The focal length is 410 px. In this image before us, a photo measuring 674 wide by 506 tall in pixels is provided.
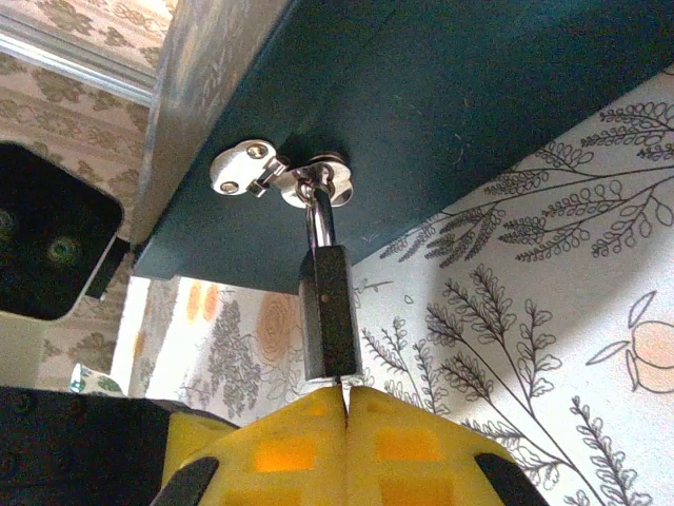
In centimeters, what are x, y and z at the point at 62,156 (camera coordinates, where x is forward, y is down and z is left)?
(66.1, -15.6, 45.1)

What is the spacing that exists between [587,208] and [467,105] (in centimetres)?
3.7

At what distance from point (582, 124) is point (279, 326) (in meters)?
0.15

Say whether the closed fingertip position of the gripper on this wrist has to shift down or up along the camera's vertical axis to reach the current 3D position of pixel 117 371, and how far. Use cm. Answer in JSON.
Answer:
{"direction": "down", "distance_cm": 12.4}

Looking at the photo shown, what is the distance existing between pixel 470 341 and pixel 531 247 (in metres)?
0.03

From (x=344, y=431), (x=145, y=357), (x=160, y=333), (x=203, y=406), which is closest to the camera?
(x=344, y=431)

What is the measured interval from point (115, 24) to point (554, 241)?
72.1cm

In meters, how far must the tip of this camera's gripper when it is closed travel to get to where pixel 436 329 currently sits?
0.04

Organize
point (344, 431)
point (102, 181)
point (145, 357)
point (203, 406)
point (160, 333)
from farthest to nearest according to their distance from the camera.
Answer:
1. point (102, 181)
2. point (145, 357)
3. point (160, 333)
4. point (203, 406)
5. point (344, 431)

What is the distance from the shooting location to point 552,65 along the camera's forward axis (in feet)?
0.27

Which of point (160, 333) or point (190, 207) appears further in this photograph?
point (160, 333)

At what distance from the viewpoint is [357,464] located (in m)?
0.06

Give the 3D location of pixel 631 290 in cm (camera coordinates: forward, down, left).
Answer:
(8.3, 0.8, -6.0)

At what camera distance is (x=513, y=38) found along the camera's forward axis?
0.07 meters

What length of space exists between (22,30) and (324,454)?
0.82 meters

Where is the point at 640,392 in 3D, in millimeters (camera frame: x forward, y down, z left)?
(79, 27, -58)

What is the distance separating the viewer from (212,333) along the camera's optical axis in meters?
0.28

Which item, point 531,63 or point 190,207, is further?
point 190,207

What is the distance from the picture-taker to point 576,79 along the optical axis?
86 mm

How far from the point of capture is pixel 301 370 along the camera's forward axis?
178mm

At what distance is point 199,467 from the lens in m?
0.06

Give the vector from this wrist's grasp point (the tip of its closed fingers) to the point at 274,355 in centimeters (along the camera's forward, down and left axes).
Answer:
(10.8, 1.5, 3.3)

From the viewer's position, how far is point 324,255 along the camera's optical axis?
0.09 m

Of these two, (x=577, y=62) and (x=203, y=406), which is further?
(x=203, y=406)

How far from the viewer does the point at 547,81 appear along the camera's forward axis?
0.280 ft

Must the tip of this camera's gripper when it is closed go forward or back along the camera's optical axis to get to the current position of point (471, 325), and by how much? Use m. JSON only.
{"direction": "forward", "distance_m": 0.020}
